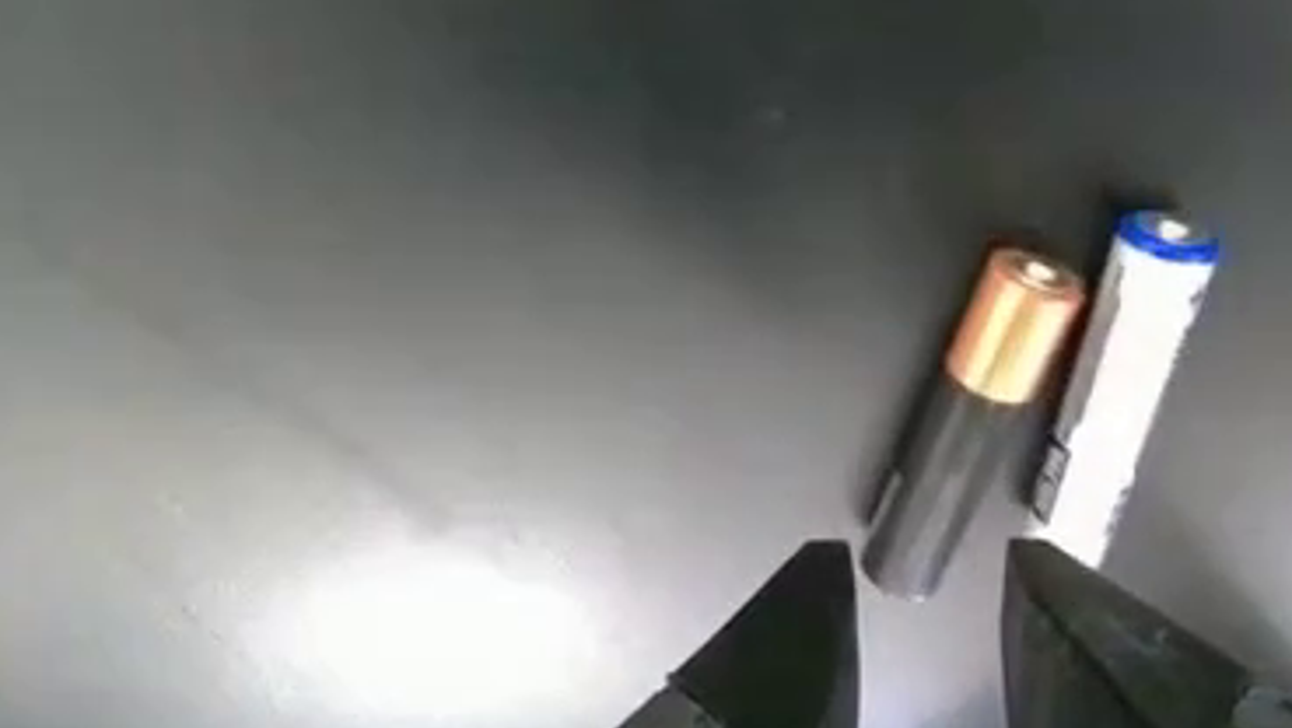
- Could you tell me the width of the copper-and-black battery at pixel 1027,299?
- 0.010 m
- Report the depth value at the bright white battery at pixel 1160,267.
A: 0.034 m
B: 0.109 m
C: 0.061 m
- B
